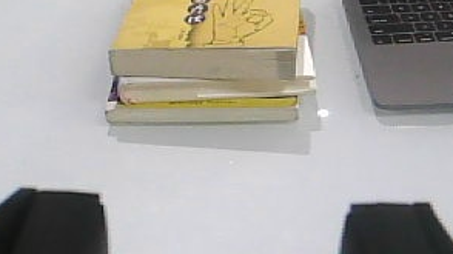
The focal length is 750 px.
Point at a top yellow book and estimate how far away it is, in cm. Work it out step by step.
Pixel: (218, 0)
Edge pixels: (131, 3), (299, 7)
Apparent size = sqrt((299 - 131)^2 + (7 - 3)^2) = 168 px
Physical size: about 14.4 cm
Depth = focal length * physical size / apparent size = 750 * 14.4 / 168 = 64.3 cm
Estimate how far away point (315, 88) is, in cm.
60.1
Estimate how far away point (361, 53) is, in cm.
66.9
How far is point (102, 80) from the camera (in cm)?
66.3
